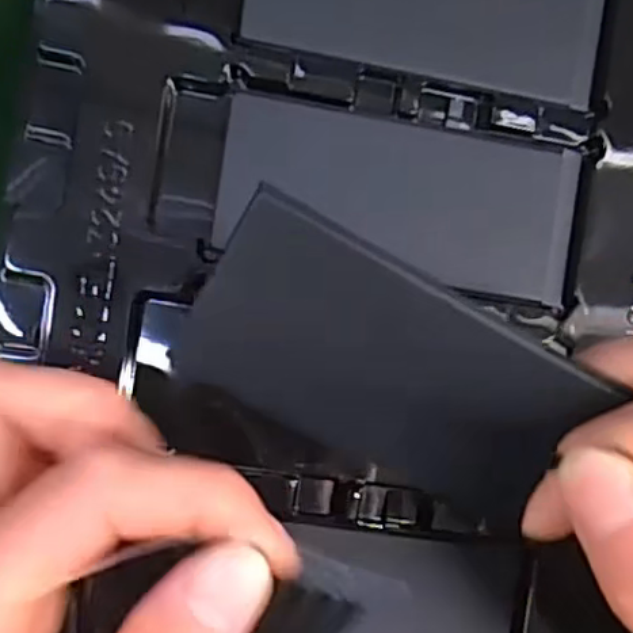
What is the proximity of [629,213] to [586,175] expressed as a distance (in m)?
0.018

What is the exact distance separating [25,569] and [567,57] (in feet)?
0.693

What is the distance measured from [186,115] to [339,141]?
4.6cm

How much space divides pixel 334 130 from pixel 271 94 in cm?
2.1

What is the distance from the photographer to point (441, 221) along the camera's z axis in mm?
250

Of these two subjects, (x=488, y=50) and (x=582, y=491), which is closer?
(x=582, y=491)

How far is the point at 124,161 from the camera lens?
233mm

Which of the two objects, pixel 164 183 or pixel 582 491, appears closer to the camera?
pixel 582 491

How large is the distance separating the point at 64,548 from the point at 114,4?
15.5cm

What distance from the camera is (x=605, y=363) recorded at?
169mm

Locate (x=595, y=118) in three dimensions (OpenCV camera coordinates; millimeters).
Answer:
(87, -61, 250)

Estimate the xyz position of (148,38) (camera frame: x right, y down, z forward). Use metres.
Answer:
(-0.047, -0.078, 0.233)

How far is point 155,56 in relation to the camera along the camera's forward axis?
23.4cm

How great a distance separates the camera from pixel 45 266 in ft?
0.748

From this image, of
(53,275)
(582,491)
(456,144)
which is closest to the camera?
(582,491)

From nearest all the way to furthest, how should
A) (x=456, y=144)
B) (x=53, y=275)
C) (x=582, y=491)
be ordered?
(x=582, y=491), (x=53, y=275), (x=456, y=144)

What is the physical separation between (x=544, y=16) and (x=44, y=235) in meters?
0.164

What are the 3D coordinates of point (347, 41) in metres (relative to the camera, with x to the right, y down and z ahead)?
(0.010, -0.083, 0.247)

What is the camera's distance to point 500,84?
0.825 feet

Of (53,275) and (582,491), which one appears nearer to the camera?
(582,491)

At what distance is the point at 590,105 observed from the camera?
0.251 metres

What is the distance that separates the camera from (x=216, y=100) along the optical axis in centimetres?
23.9

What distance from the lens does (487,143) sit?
252 mm
